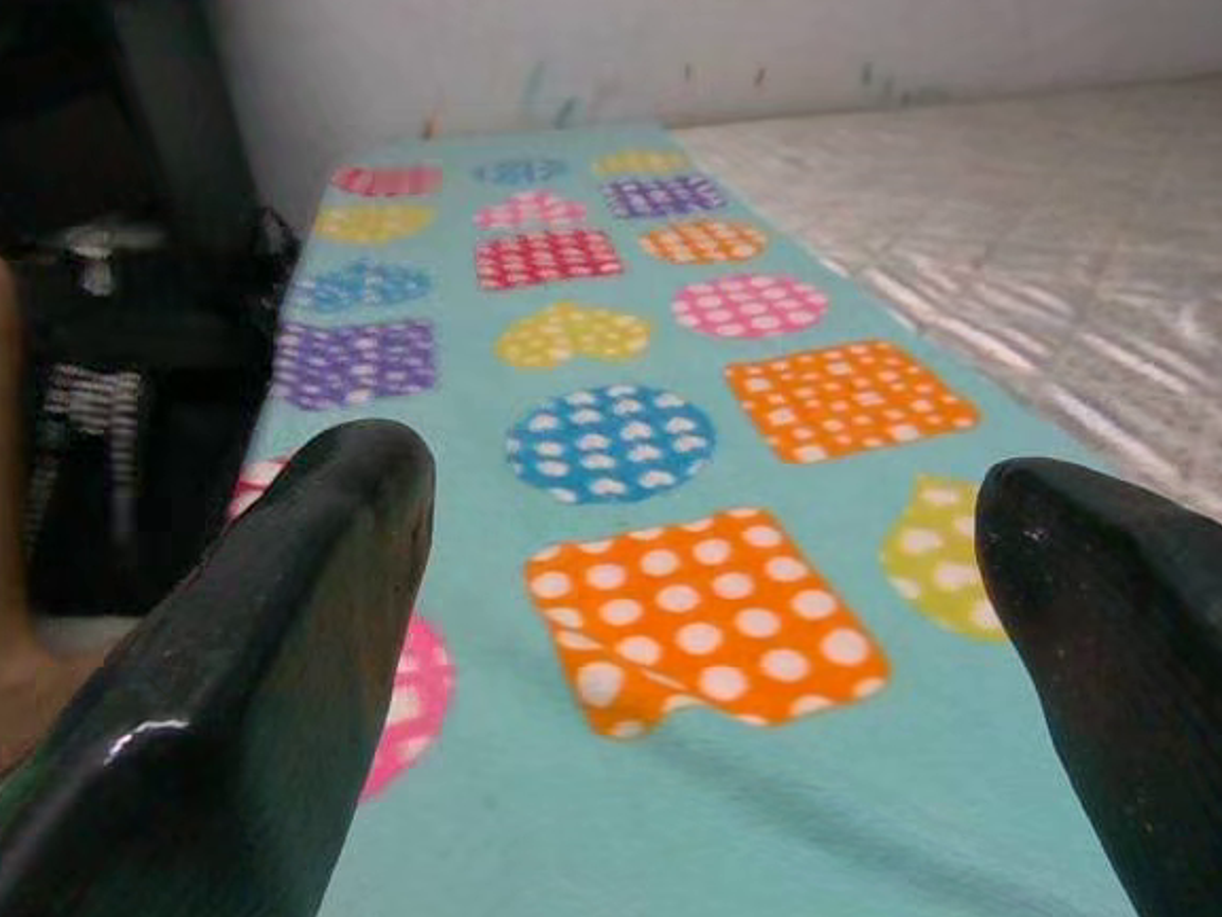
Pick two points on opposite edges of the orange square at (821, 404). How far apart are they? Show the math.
Physical size ~ 13.7 cm
Edges: (749, 418), (941, 382)
Apparent size = sqrt((941 - 749)**2 + (418 - 382)**2) = 195 px
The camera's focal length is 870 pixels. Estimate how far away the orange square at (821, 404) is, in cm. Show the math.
Depth = focal length * physical size / apparent size = 870 * 13.7 / 195 = 61.1 cm
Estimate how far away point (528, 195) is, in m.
1.026
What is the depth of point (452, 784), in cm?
32.5
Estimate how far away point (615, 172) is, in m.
1.102
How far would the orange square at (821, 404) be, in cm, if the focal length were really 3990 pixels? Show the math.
Depth = focal length * physical size / apparent size = 3990 * 13.7 / 195 = 280.3 cm
